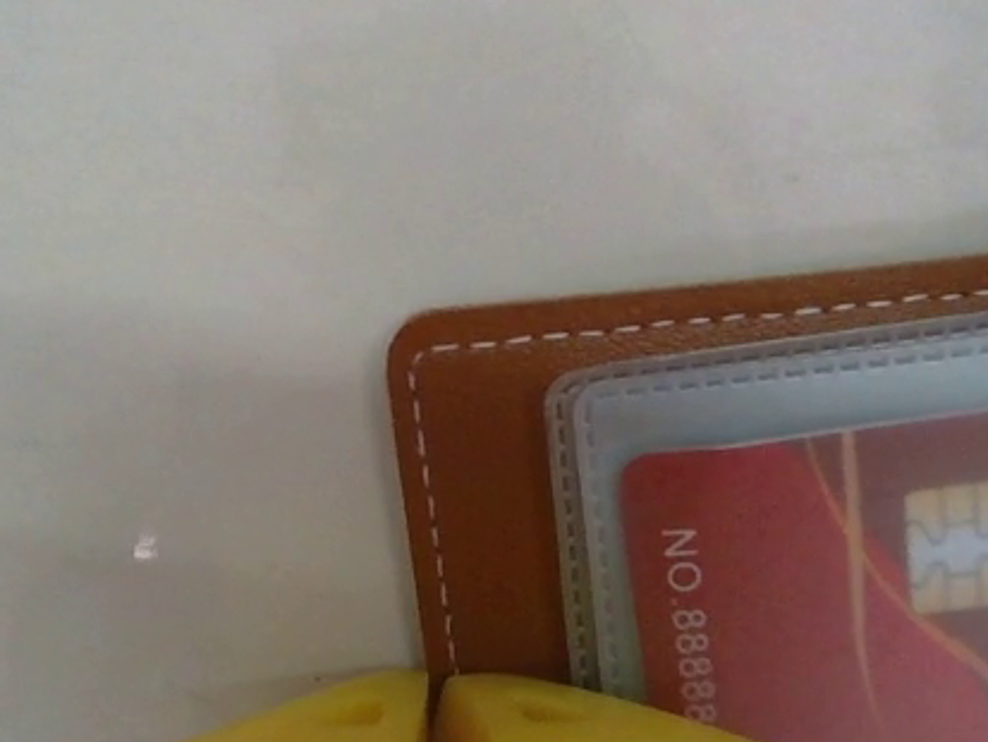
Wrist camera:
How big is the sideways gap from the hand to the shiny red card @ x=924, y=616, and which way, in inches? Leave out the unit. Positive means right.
1.5
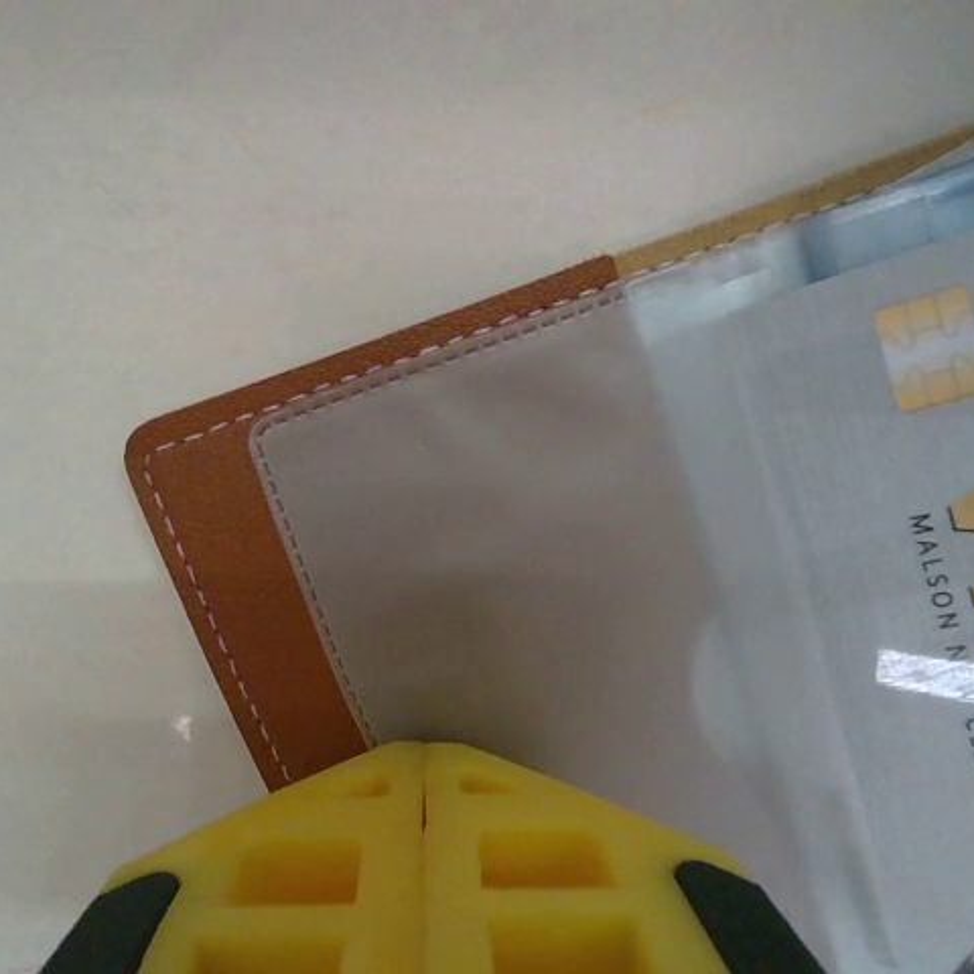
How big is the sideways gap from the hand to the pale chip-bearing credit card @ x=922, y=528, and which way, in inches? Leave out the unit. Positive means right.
2.2
